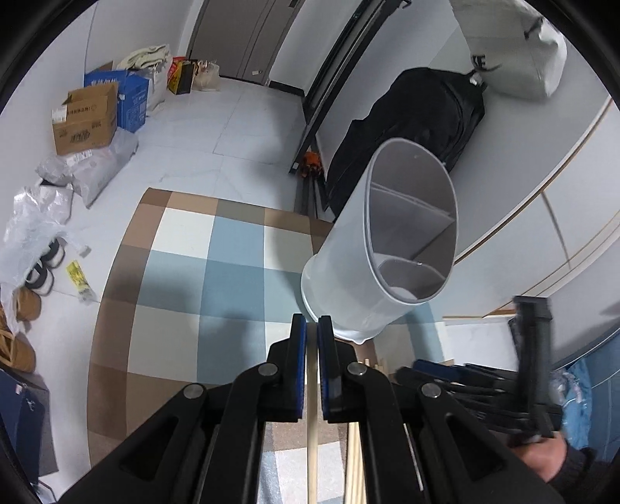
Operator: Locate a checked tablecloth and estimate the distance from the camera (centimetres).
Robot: x=202, y=271, 22.1 centimetres
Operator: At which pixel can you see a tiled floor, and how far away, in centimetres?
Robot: x=240, y=116, 123.6 centimetres
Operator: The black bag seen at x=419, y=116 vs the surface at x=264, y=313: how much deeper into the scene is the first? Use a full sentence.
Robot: How much farther the black bag seen at x=419, y=116 is than the surface at x=264, y=313 from the camera: 11.7 centimetres.
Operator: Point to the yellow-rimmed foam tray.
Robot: I'd need a view that shows the yellow-rimmed foam tray, and this one doesn't.
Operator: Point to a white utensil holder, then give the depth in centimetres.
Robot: x=387, y=247, 21.8 centimetres
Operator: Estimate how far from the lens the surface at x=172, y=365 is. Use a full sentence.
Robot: The distance between the camera and the surface at x=172, y=365 comes out to 16.2 centimetres.
